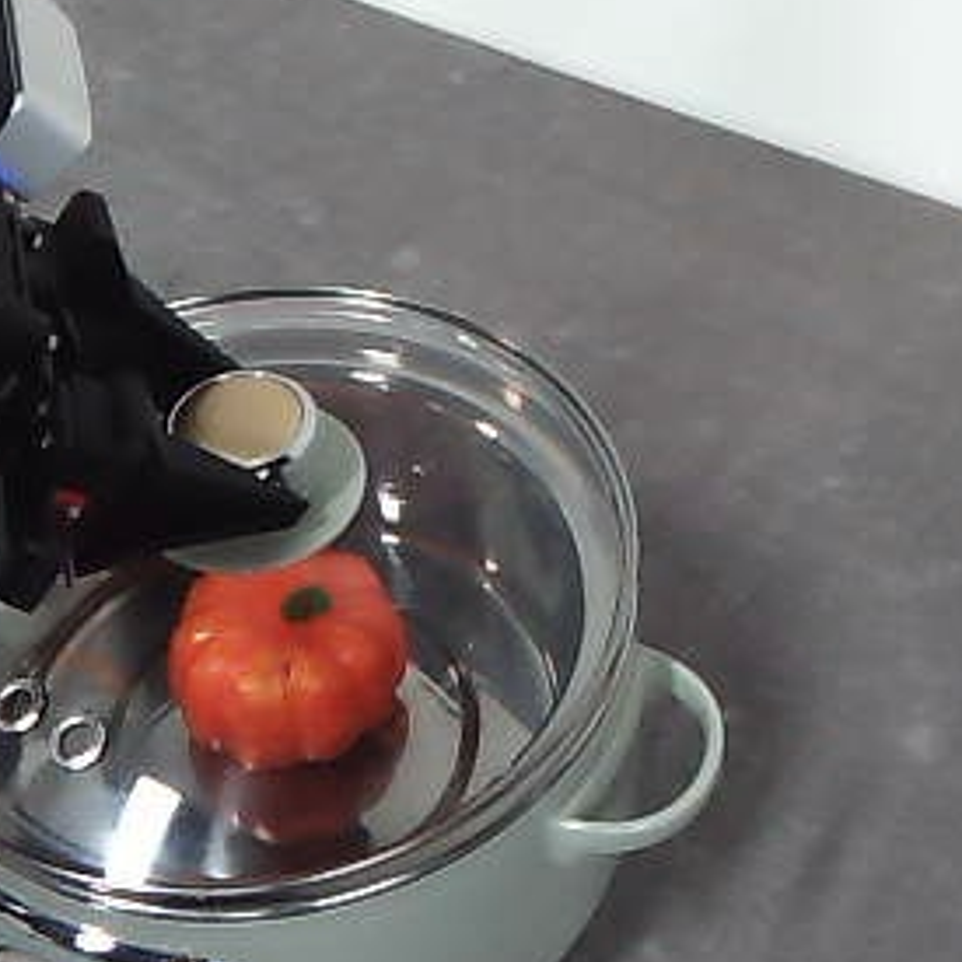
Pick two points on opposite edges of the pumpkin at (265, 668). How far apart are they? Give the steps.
Physical span ~ 8.0 cm
Edge pixels: (173, 687), (407, 640)
Span in pixels = sqrt((407 - 173)**2 + (687 - 640)**2) = 239 px
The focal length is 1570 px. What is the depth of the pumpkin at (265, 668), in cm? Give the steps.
Distance = focal length * physical span / span in pixels = 1570 * 8.0 / 239 = 52.6 cm
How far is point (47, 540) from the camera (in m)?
0.429
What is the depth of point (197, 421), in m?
0.476
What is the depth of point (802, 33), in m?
0.877
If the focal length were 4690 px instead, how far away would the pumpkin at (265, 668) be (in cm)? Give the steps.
Distance = focal length * physical span / span in pixels = 4690 * 8.0 / 239 = 157.0 cm
